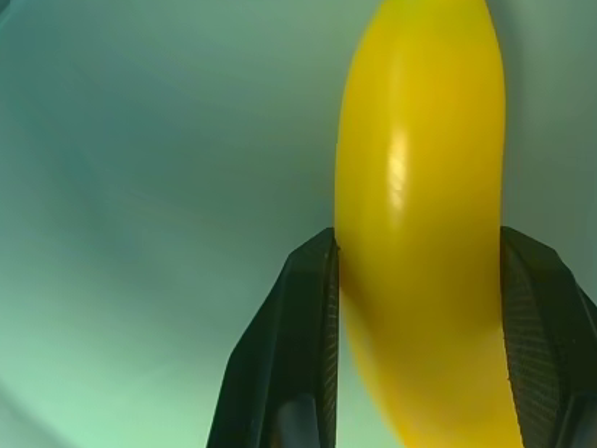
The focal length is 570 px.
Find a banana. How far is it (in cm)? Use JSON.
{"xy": [425, 103], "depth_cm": 10.5}
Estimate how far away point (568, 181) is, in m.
0.138
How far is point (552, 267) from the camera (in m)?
0.108
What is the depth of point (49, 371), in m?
0.144
